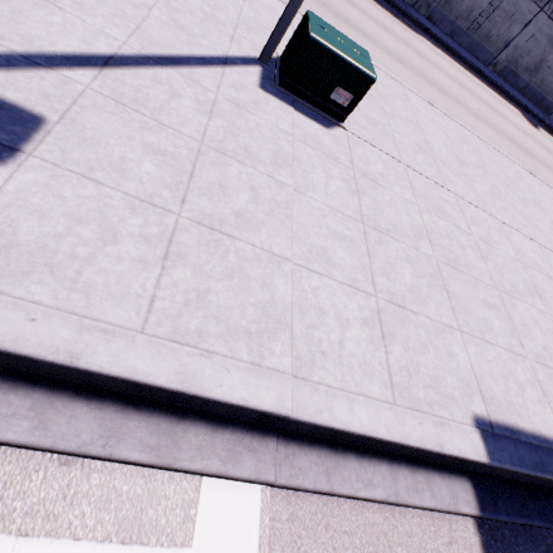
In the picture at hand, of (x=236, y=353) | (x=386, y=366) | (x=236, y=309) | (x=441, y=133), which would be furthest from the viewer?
(x=441, y=133)

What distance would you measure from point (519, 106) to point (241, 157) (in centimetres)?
3016

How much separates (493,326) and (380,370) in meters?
2.69

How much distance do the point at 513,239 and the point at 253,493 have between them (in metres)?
7.84

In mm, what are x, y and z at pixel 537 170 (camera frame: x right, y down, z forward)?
(11038, -4517, 15817)

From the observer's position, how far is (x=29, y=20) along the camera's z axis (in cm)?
423

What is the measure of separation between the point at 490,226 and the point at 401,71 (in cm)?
827

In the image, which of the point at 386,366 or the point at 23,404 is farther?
the point at 386,366

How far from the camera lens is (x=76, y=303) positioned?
2.87 meters

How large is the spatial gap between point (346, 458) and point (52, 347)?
2.41 m

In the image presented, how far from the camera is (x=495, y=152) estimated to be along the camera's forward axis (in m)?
12.4

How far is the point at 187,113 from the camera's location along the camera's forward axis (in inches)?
187

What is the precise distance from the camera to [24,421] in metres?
2.56

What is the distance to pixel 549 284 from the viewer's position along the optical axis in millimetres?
7888

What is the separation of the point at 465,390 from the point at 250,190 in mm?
3303

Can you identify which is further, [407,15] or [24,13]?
[407,15]

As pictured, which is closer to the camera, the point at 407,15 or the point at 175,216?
the point at 175,216

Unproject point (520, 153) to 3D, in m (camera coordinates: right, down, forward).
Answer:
(10.52, -5.29, 16.05)

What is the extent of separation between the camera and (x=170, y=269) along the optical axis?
3.40m

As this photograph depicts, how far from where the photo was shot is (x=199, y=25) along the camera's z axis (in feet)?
20.7

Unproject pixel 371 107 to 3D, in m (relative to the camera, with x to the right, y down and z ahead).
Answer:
(2.12, -3.79, 8.46)

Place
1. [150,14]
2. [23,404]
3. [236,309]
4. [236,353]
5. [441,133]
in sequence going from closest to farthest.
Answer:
[23,404], [236,353], [236,309], [150,14], [441,133]

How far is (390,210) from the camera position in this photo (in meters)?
6.09
